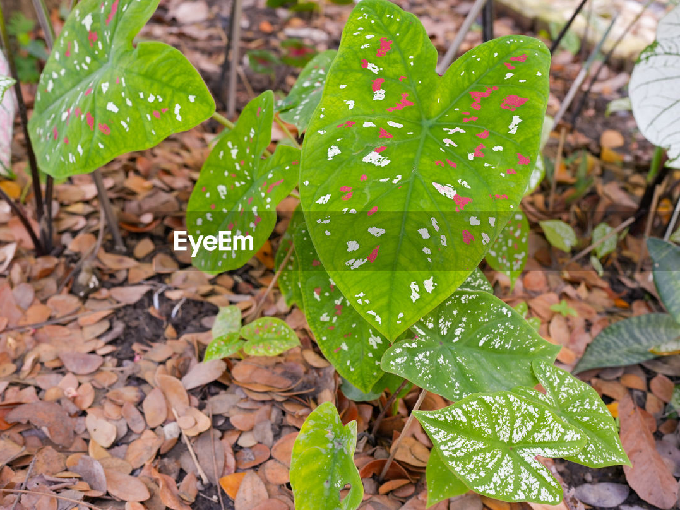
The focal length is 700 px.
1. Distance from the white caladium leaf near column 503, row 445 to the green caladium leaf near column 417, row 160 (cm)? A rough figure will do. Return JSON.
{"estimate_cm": 20}
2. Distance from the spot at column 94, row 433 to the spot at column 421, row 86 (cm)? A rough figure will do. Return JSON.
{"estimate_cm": 41}
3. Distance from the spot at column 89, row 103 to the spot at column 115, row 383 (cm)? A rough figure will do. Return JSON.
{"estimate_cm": 27}
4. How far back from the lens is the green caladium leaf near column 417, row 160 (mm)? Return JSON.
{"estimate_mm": 493}
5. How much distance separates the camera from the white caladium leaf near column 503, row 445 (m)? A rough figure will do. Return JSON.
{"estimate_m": 0.47}
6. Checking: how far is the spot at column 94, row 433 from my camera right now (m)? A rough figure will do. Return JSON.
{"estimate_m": 0.64}
